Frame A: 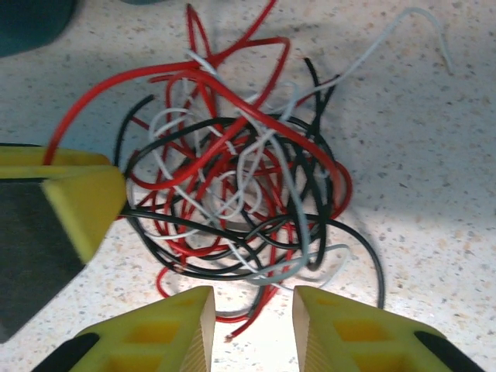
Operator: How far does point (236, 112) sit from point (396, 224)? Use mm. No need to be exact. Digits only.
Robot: 112
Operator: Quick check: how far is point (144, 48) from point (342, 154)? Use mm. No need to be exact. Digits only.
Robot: 150
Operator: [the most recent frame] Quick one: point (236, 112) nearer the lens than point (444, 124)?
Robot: Nope.
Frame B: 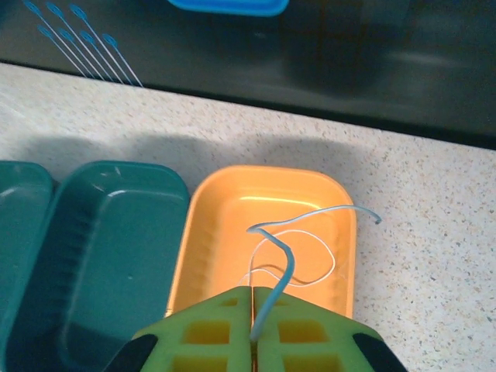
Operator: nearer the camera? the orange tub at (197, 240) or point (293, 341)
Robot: point (293, 341)
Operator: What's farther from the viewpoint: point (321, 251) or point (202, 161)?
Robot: point (202, 161)
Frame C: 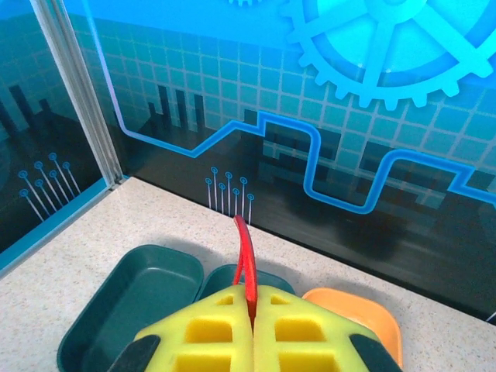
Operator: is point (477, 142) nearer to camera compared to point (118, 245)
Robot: Yep.
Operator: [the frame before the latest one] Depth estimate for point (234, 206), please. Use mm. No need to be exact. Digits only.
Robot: 360
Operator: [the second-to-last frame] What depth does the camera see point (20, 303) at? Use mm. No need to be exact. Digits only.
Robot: 309
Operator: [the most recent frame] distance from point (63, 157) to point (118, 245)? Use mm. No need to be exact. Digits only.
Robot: 260
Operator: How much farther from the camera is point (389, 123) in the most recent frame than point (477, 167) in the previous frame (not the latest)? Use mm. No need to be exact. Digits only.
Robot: 96
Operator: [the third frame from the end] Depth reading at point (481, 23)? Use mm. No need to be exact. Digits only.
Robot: 153
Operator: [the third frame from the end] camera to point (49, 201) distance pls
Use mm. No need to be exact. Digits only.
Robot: 99
